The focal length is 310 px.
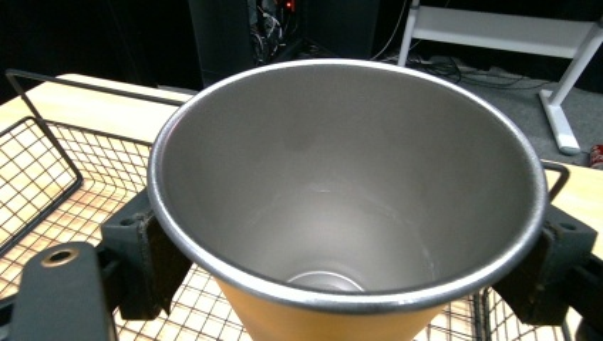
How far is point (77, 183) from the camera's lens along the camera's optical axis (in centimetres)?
29.7

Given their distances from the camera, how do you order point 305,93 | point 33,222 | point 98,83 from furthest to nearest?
point 98,83 > point 33,222 > point 305,93

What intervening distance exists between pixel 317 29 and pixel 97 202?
160.9cm

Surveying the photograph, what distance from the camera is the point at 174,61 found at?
135.7cm

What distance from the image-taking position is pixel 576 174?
11.87 inches

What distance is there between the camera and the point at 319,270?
0.474 feet

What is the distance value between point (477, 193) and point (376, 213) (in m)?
0.046

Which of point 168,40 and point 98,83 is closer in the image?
point 98,83

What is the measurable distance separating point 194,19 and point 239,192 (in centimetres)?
135.2

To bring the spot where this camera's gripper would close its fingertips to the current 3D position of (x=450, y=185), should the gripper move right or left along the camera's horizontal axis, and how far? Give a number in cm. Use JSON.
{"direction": "right", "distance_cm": 3.6}

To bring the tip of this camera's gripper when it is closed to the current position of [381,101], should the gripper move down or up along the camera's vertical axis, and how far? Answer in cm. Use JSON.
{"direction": "up", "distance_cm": 3.1}

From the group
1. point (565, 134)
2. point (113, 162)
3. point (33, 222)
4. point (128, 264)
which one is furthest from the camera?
point (565, 134)

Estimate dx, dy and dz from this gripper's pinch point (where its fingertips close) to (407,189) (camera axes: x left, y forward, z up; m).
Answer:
(-0.028, -0.006, 0.002)

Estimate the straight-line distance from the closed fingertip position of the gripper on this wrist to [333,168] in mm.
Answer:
14

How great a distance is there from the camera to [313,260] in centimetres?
14.4

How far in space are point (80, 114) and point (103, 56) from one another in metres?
1.004

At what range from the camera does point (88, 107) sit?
40.0 cm

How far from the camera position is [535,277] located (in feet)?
0.227

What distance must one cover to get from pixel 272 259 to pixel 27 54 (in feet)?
4.100

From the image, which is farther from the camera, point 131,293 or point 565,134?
point 565,134

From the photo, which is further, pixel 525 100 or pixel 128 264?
pixel 525 100

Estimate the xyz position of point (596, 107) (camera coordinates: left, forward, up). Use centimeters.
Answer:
(-142.9, 148.0, 31.0)

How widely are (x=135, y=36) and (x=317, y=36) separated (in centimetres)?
90.0

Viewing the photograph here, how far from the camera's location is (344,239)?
13.6 cm

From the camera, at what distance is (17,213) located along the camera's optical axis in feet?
0.913

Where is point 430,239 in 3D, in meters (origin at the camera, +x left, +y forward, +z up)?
(-0.042, 0.098, -0.022)

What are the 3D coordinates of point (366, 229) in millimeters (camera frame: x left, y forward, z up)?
(-28, 129, -24)
